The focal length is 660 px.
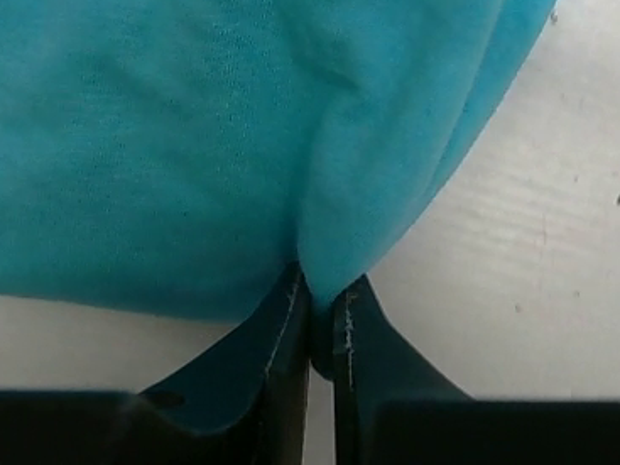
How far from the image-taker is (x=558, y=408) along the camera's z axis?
34 millimetres

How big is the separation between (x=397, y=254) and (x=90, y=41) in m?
0.079

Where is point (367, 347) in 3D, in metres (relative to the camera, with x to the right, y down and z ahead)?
(0.009, 0.017, 0.098)

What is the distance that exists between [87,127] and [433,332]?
9.0 centimetres

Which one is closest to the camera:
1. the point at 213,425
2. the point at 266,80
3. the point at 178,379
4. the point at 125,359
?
the point at 213,425

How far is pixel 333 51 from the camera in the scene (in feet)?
0.416

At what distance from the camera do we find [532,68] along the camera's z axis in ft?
0.447

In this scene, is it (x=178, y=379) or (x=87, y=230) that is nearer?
(x=178, y=379)

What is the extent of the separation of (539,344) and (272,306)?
0.075 meters

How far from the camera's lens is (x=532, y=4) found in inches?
5.00

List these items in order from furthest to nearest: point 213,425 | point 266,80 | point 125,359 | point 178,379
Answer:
point 125,359 → point 266,80 → point 178,379 → point 213,425

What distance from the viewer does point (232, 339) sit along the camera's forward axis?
10.3 cm

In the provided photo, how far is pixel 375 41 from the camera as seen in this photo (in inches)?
4.92

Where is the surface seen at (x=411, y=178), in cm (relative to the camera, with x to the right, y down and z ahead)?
(2.0, -1.1, 13.1)

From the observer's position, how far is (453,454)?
35mm

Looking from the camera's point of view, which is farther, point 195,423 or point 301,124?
point 301,124

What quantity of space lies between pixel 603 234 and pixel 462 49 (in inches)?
2.26

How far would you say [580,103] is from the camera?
0.453 ft

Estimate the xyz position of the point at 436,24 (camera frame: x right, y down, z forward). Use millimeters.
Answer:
(24, -39, 123)

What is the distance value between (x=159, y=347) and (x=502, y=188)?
8.9 centimetres

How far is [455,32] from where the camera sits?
0.402 feet

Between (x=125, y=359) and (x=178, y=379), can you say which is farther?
(x=125, y=359)
